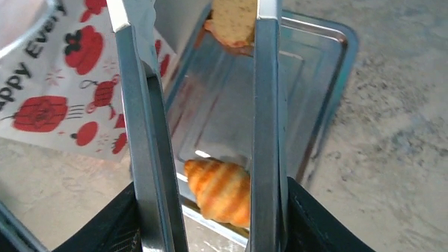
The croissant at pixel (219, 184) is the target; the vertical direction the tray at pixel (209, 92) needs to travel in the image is down.
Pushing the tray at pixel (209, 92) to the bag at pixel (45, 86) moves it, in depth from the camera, closer
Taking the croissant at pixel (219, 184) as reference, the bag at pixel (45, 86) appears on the left side in the photo.
